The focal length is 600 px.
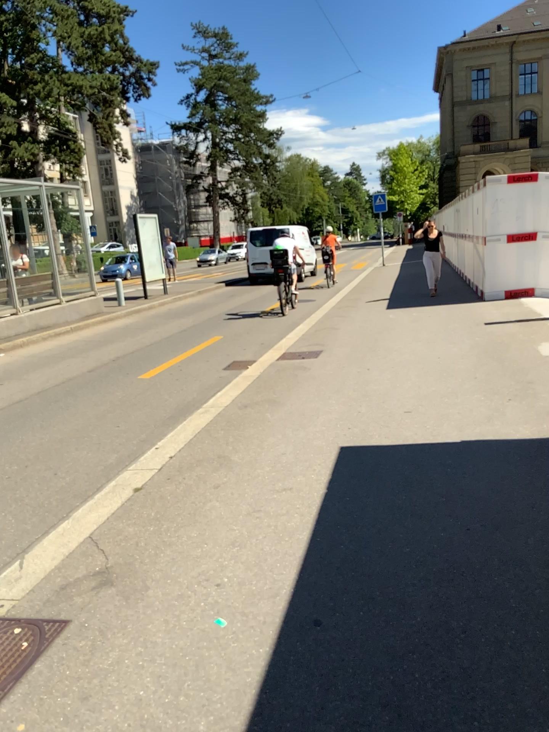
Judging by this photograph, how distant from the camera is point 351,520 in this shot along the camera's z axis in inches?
119

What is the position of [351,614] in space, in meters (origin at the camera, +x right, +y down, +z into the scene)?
(0.29, 0.95, 2.29)

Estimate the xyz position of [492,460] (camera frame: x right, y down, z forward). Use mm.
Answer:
(1305, 582, 3646)

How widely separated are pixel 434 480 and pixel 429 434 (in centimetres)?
84

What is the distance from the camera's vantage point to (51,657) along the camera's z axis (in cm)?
219

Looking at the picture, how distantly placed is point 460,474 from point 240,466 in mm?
1364

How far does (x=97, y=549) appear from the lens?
9.85 feet

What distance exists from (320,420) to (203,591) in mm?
2347

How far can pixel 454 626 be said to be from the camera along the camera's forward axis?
217 cm

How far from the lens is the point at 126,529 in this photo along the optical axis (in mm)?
3180

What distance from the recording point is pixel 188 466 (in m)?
3.98

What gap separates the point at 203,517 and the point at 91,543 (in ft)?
1.89

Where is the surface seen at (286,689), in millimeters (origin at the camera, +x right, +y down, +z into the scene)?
(33, 1046, 1943)

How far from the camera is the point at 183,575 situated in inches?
106

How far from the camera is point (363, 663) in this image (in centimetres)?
203

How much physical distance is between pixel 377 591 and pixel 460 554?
0.46 m

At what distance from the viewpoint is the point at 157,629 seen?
2.31m
